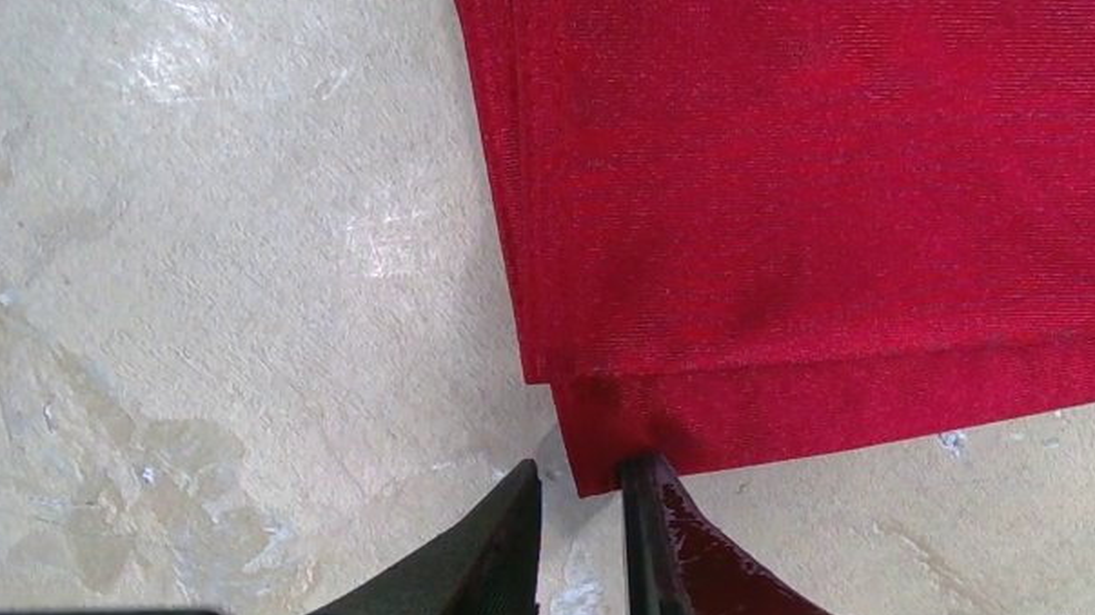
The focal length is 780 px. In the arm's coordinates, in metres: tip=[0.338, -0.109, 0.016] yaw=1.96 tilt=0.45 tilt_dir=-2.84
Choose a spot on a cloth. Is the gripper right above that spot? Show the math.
Cloth: pixel (941, 155)
Where the gripper would land: (593, 465)
Offset right in the picture ≈ 0.060 m
Offset up in the picture ≈ 0.059 m
Picture right, in the arm's axes = (cos(yaw), sin(yaw)) = (cos(1.96), sin(1.96)) = (-0.379, 0.925)
Picture up, in the arm's axes = (-sin(yaw), cos(yaw)) = (-0.925, -0.379)
Move = offset right × picture right + offset up × picture up = 0.060 × (-0.379, 0.925) + 0.059 × (-0.925, -0.379) = (-0.077, 0.033) m
Target = tip + move = (0.338, -0.109) + (-0.077, 0.033) = (0.261, -0.076) m
Distance to move = √((-0.077)² + 0.033²) = 0.084 m
Lined up (within 0.02 m)? 0.084 ≥ 0.02, so no
